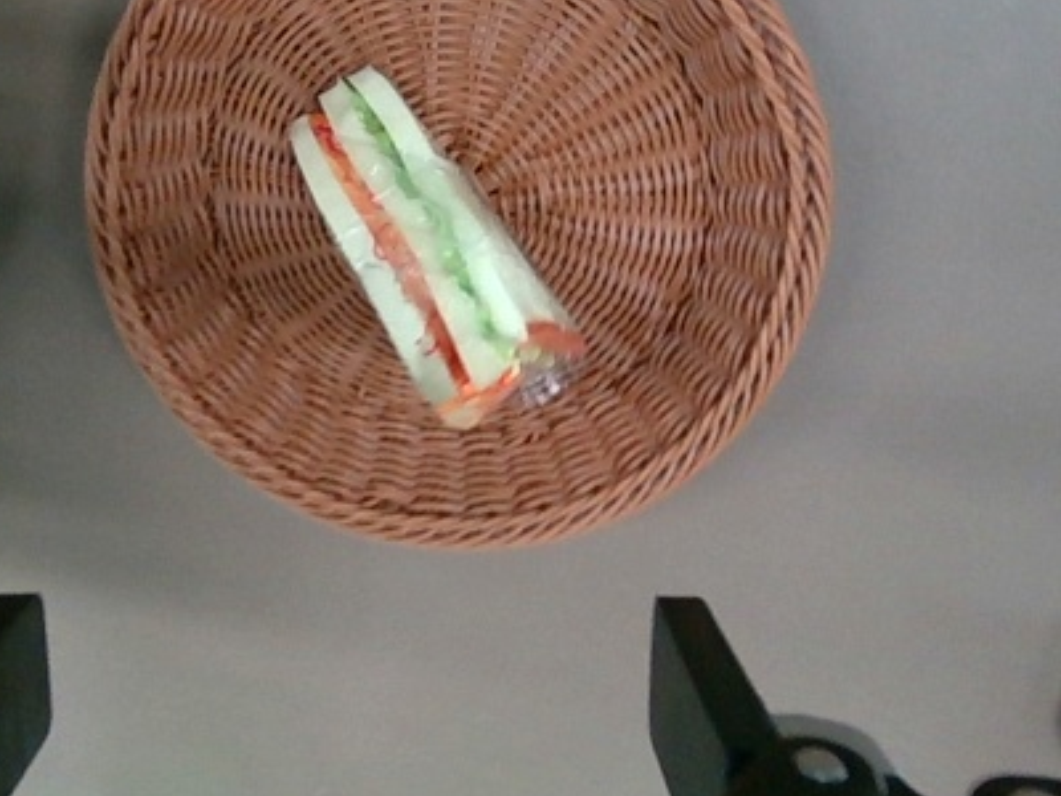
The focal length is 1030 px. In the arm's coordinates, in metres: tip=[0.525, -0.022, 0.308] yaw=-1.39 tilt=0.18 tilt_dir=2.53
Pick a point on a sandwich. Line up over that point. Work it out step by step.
Sandwich: pixel (428, 279)
Spot straight below the gripper: (471, 262)
Gap right in the image ~ -0.014 m
Gap up in the image ~ -0.006 m
Image right, in the arm's axes = (cos(yaw), sin(yaw)) = (cos(-1.39), sin(-1.39)) = (0.180, -0.984)
Image up, in the arm's axes = (-sin(yaw), cos(yaw)) = (0.984, 0.180)
Move = gap right * image right + gap up * image up = -0.014 * (0.180, -0.984) + (-0.006) * (0.984, 0.180) = (-0.008, 0.013) m
Target = tip + move = (0.525, -0.022) + (-0.008, 0.013) = (0.517, -0.009) m
Distance to move = sqrt((-0.008)**2 + 0.013**2) = 0.015 m
Lined up to begin with (within 0.02 m)? 0.015 < 0.02, so yes
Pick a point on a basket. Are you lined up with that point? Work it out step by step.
Basket: pixel (693, 107)
Spot straight below the gripper: (471, 262)
Gap right in the image ~ 0.083 m
Gap up in the image ~ 0.044 m
Image right, in the arm's axes = (cos(yaw), sin(yaw)) = (cos(-1.39), sin(-1.39)) = (0.180, -0.984)
Image up, in the arm's axes = (-sin(yaw), cos(yaw)) = (0.984, 0.180)
Move = gap right * image right + gap up * image up = 0.083 * (0.180, -0.984) + 0.044 * (0.984, 0.180) = (0.058, -0.074) m
Target = tip + move = (0.525, -0.022) + (0.058, -0.074) = (0.583, -0.096) m
Distance to move = sqrt(0.058**2 + (-0.074)**2) = 0.094 m
Lined up (within 0.02 m)? 0.094 >= 0.02, so no
